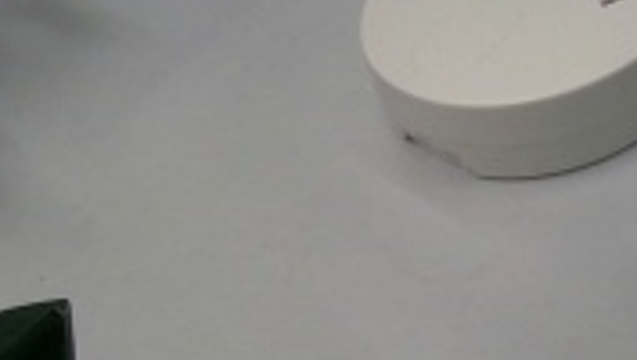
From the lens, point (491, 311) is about 8 in away.
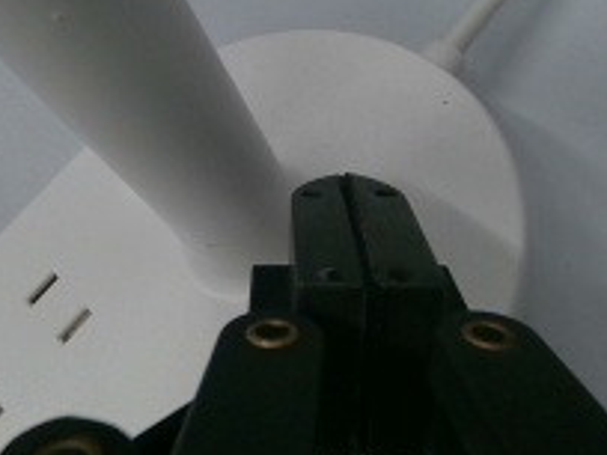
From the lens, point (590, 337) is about 5 in away.
